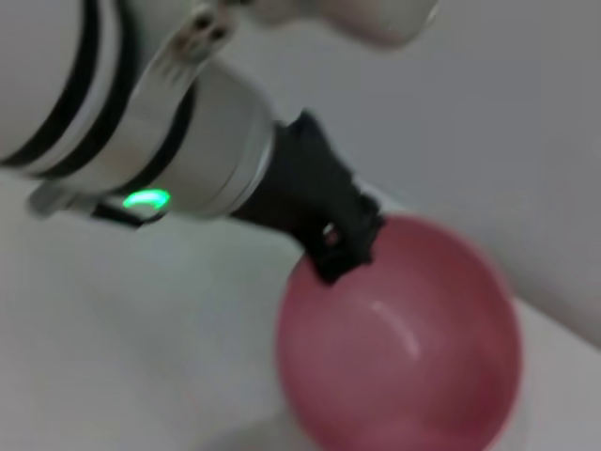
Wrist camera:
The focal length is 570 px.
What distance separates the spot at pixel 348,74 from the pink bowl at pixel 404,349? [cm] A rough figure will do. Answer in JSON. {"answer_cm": 28}
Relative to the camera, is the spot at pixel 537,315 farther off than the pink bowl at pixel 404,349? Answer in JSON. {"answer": true}
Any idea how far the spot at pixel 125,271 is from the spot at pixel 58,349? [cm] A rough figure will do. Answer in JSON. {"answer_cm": 9}
